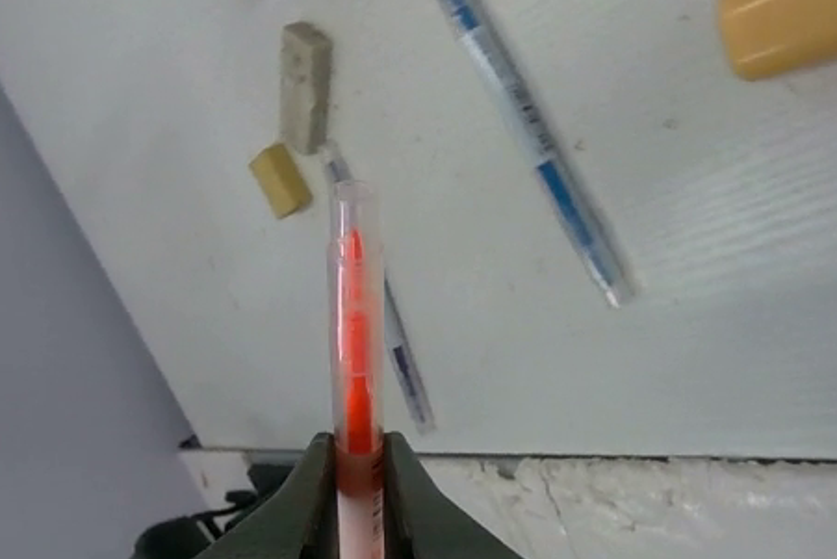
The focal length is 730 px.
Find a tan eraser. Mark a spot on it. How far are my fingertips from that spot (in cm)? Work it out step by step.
Where the fingertips would meet: pixel (362, 441), depth ≈ 14.9 cm
Tan eraser: pixel (281, 179), depth ≈ 35.8 cm
Forward = object depth − fingertip depth = 35.8 − 14.9 = 20.9 cm
Right of the fingertips ≈ -4.2 cm
Down from the fingertips ≈ -10.3 cm
Distance = √(forward² + right² + down²) = √(20.9² + (-4.2)² + (-10.3)²) = 23.7 cm
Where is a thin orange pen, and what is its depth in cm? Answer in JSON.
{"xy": [355, 314], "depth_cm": 12.6}
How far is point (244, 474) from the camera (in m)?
0.66
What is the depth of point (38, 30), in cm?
55.1
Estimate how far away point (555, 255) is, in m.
0.26
